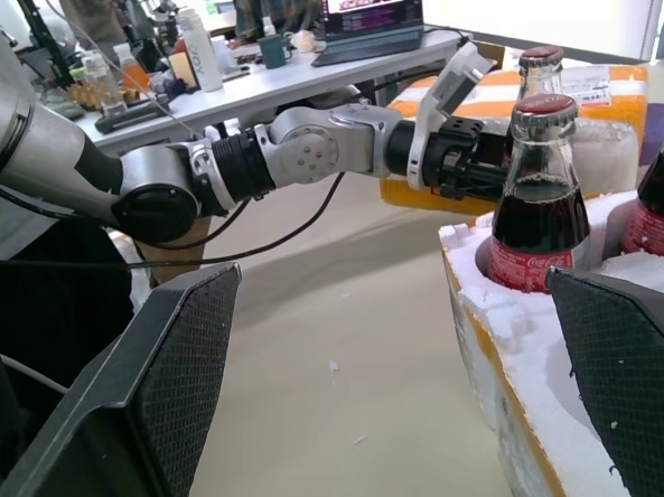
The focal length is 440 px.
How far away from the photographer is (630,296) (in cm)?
7.6

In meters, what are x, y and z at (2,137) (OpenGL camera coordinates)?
(-0.233, 0.079, -0.309)

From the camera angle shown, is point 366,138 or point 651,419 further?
point 366,138

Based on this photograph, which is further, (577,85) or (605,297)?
(577,85)

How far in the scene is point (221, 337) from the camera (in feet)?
0.29

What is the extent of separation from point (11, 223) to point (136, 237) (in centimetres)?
27.8

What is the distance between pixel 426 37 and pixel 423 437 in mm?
1434

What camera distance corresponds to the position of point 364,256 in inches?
18.31

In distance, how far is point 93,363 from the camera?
6.3cm

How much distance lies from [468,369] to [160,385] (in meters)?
0.24

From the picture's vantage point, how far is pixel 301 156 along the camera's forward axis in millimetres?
384

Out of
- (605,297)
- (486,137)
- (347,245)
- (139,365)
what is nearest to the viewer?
(139,365)

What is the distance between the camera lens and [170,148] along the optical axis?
40.0cm

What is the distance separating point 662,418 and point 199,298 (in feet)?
0.24

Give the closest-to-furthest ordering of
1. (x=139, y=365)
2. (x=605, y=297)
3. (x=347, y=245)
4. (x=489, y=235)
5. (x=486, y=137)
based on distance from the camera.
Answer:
1. (x=139, y=365)
2. (x=605, y=297)
3. (x=489, y=235)
4. (x=486, y=137)
5. (x=347, y=245)

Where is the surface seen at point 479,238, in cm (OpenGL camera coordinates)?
(9.0, 0.6, -26.9)

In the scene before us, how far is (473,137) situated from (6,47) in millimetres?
567

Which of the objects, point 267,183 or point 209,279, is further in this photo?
point 267,183

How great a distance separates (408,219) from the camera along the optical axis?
0.51 metres

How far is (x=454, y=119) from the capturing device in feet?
1.23

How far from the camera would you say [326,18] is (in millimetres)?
1483

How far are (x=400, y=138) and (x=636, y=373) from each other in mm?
335

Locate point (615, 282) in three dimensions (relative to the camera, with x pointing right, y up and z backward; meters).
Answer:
(0.054, -0.006, -0.083)
